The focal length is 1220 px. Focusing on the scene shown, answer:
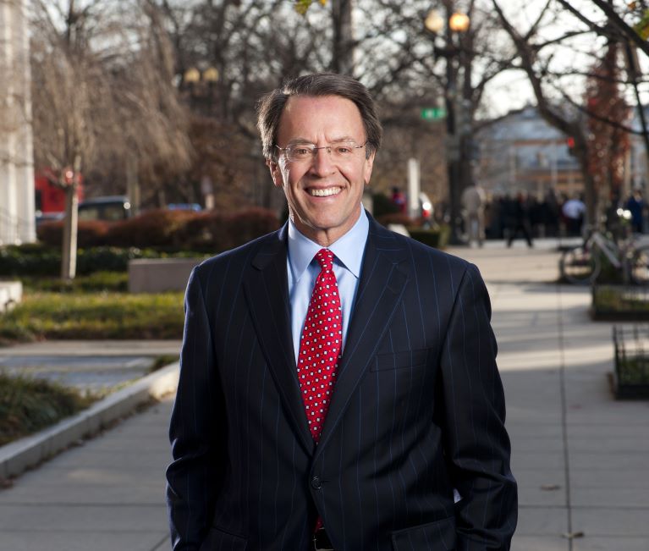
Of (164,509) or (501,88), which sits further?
(501,88)

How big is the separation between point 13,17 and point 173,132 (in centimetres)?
546

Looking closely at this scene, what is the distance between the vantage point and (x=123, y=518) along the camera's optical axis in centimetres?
651

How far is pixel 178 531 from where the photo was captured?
9.91 ft

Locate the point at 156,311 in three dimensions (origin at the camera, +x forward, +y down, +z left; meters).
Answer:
(16.36, 0.48, 2.25)

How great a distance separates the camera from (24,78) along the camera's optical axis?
78.3 ft

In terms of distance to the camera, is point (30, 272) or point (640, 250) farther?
point (30, 272)

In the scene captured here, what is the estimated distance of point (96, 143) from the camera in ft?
79.2

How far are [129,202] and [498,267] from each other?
16.7 metres

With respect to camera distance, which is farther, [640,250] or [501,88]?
[501,88]

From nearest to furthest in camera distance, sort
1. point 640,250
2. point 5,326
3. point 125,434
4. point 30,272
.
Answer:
point 125,434 < point 5,326 < point 640,250 < point 30,272

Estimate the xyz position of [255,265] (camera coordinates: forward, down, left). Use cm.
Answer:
(306, -3, 17)

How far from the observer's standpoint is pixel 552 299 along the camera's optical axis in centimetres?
1858

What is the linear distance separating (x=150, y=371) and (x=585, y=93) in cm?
1207

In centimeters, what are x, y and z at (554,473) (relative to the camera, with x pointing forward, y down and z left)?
(731, 119, -138)

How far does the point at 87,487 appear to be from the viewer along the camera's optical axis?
7.29 metres

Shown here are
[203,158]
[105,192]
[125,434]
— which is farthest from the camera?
[105,192]

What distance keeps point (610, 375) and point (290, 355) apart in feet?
27.4

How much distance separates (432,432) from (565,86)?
14.9 m

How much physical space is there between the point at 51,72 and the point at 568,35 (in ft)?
57.3

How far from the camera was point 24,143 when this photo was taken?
82.0 feet

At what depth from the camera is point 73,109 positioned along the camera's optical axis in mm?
23266

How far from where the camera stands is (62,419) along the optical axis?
28.8 ft
